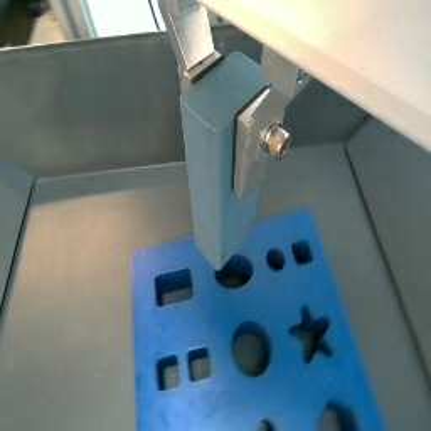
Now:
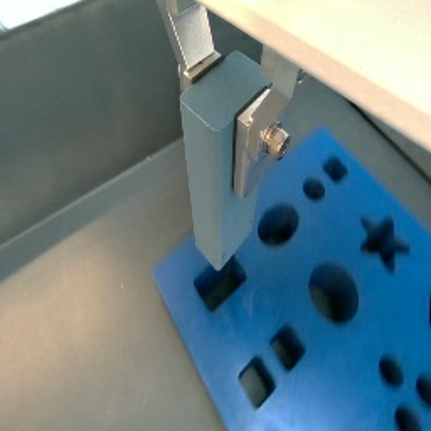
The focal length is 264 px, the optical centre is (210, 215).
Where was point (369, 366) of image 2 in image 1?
[251, 418]
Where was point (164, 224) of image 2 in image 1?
[163, 221]
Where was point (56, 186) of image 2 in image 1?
[99, 153]
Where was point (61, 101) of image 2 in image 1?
[114, 98]
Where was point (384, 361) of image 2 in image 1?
[268, 423]
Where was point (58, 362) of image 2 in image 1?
[61, 278]
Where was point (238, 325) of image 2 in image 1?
[172, 326]
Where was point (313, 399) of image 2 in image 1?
[200, 412]
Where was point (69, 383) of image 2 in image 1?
[63, 295]
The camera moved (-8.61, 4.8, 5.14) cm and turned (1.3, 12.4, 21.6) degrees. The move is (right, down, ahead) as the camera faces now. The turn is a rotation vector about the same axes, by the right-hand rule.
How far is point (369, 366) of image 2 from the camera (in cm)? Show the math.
In image 1: (251, 418)
Lens distortion: small, but non-square pixels can throw off triangulation
Estimated depth ≈ 20.3 cm
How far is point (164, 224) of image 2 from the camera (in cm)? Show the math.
In image 1: (163, 221)
Lens distortion: small
Without the rotation = (163, 221) rotated by (-1.3, -12.4, -21.6) degrees = (109, 257)
Parallax in x = 109 − 164 = -55 px
Pixels from centre = 109 − 210 = -101 px
Depth = (focal length × move right − pixels from centre × move ahead) ÷ parallax = (264 × (-8.61) − (-101) × 5.14) ÷ (-55) = (-2273.04 − (-519.14)) ÷ (-55) = -1753.9 ÷ (-55) = 31.9 cm
